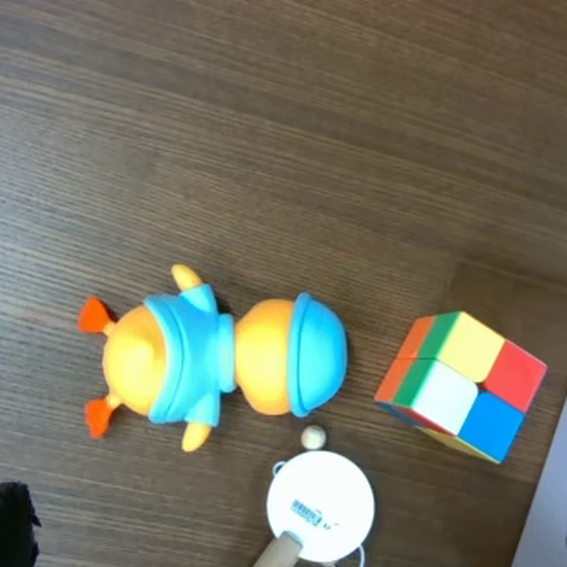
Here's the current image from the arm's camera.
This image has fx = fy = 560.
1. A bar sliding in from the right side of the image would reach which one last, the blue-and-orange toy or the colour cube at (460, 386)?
the blue-and-orange toy
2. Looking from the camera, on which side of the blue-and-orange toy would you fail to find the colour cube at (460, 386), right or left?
left
